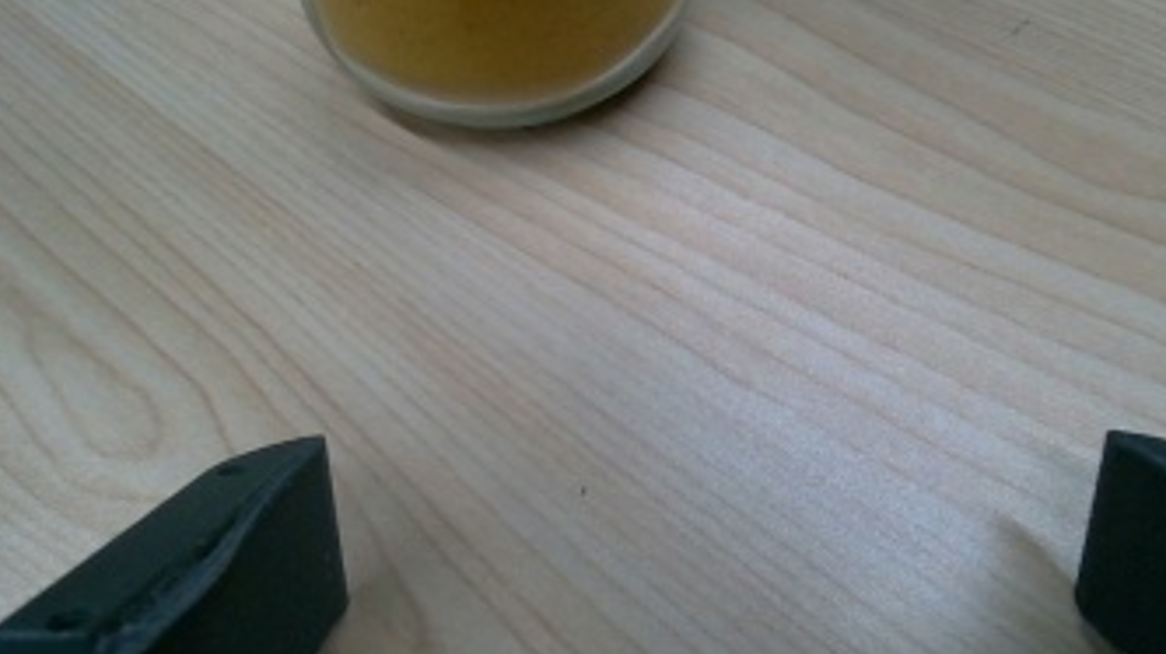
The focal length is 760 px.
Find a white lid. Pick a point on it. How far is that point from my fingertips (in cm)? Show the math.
Where the fingertips would meet: at (695, 467), depth ≈ 11.2 cm
White lid: at (491, 43), depth ≈ 10.4 cm
Ahead = object depth − fingertip depth = 10.4 − 11.2 = -0.8 cm
Right of the fingertips ≈ -2.8 cm
Down from the fingertips ≈ -5.9 cm
Distance = √(ahead² + right² + down²) = √((-0.8)² + (-2.8)² + (-5.9)²) = 6.6 cm
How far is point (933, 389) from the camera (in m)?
0.104
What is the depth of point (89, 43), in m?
0.138
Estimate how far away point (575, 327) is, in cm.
10.9
